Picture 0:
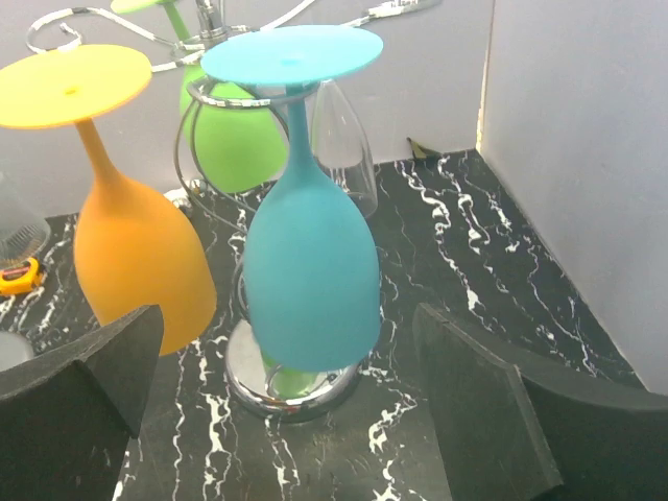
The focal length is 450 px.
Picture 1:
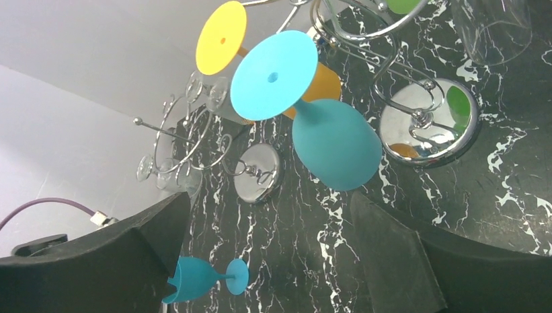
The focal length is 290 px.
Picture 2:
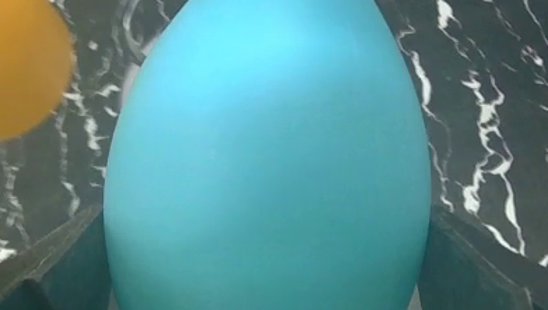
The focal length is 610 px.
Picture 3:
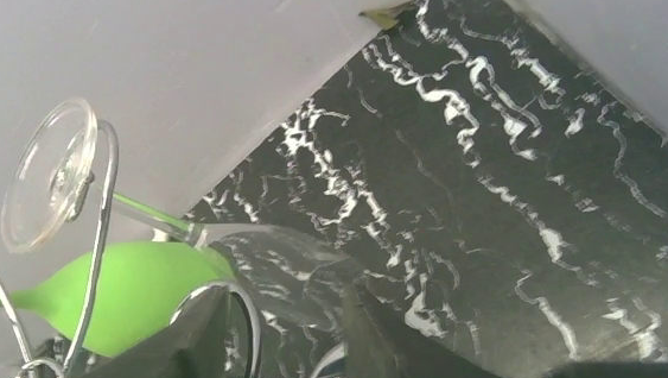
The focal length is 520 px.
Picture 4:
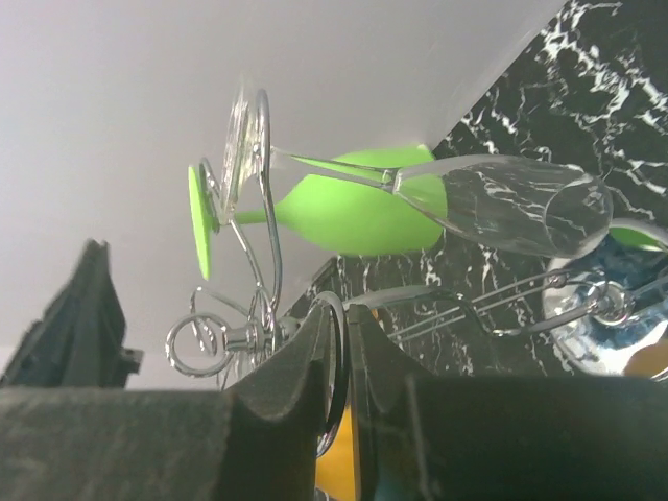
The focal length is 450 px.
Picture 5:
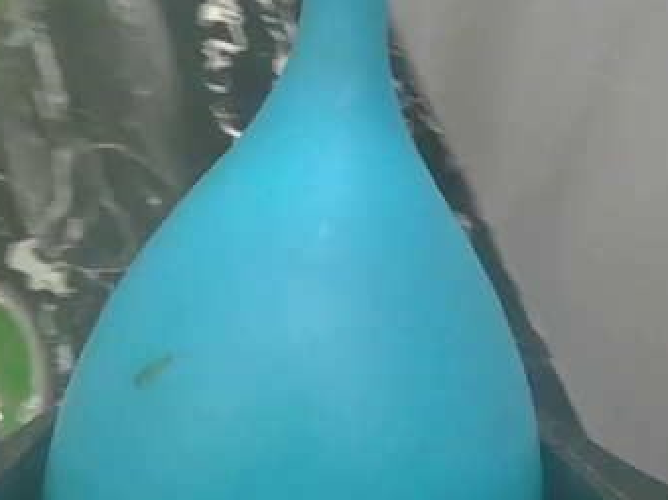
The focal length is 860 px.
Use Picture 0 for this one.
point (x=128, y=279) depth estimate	24.1 cm
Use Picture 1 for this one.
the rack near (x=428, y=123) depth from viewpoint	44.5 cm
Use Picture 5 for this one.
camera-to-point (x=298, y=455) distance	9.1 cm
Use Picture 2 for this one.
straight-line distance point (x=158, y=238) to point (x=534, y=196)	38.9 cm
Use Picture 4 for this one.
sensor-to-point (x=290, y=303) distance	95.3 cm
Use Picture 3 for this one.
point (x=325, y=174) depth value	56.3 cm
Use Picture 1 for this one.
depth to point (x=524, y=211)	35.5 cm
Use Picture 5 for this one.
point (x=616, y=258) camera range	36.9 cm
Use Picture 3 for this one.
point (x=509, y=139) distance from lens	47.3 cm
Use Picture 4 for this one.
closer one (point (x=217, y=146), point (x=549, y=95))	Point (x=549, y=95)
